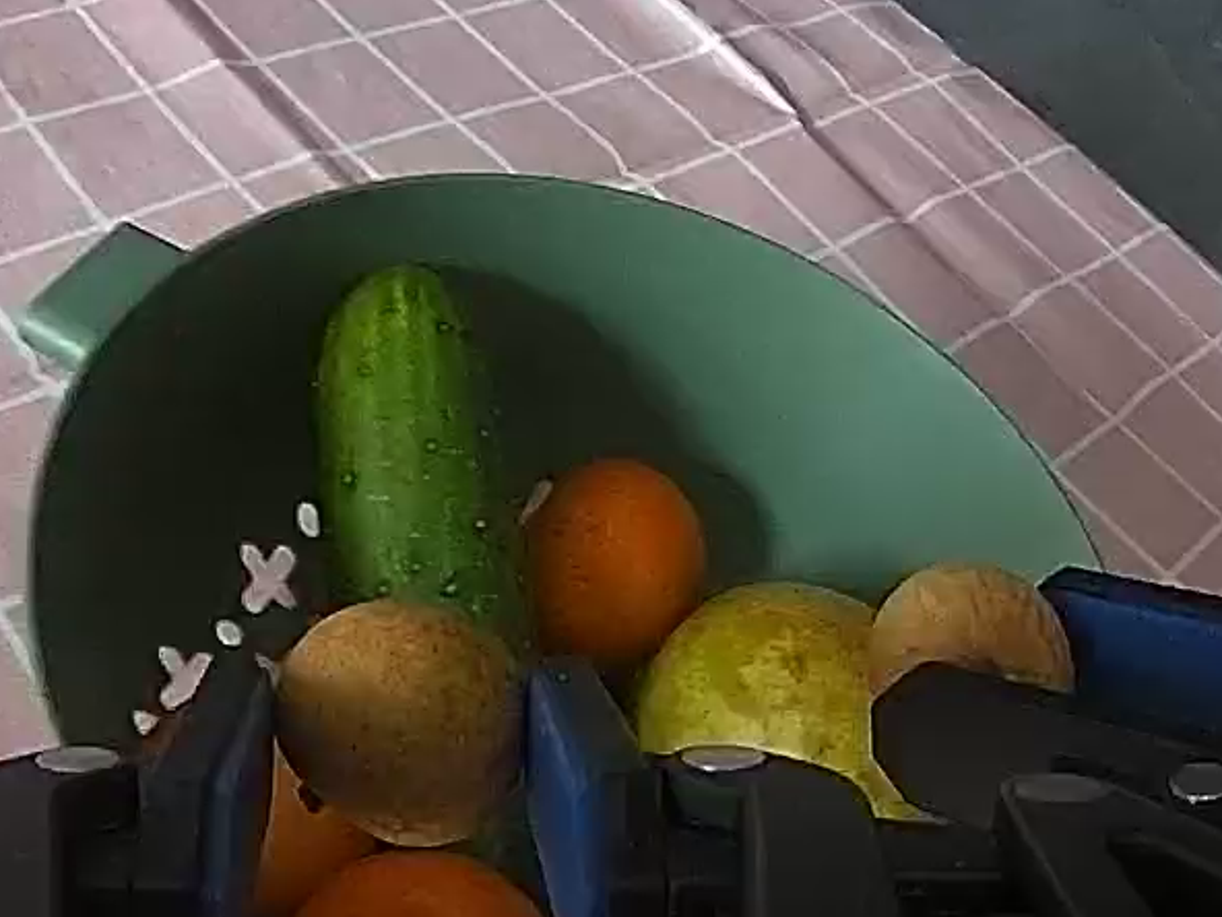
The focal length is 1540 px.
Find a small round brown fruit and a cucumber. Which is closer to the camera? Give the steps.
Small round brown fruit: at (401, 717), depth ~ 14.3 cm
Cucumber: at (401, 443), depth ~ 27.7 cm
Comparison: 14.3 < 27.7
Closer to the camera: small round brown fruit
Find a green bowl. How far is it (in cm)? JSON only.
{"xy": [737, 314], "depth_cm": 32.2}
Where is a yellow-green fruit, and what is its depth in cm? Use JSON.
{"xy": [756, 674], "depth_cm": 26.7}
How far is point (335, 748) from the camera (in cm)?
14.4
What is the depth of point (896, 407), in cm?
30.9
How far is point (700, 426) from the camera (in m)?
0.335
